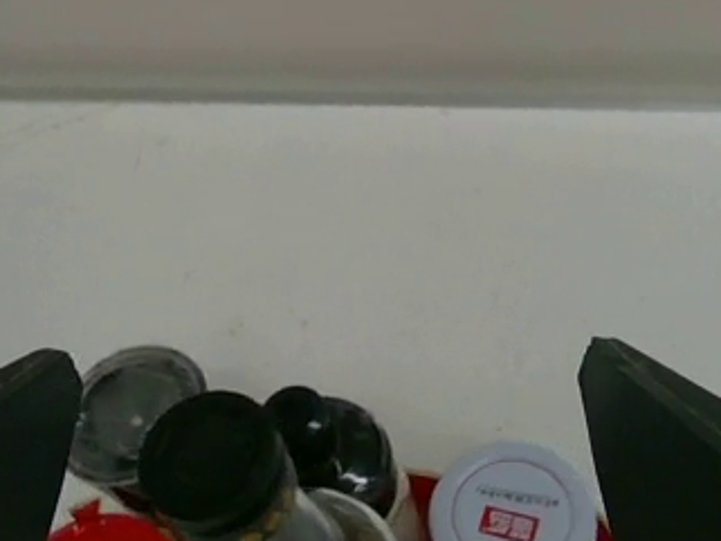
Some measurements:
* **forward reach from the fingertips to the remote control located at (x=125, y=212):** not in frame
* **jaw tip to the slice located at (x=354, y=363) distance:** slice not found
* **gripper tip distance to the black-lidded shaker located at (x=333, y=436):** 18.2 centimetres
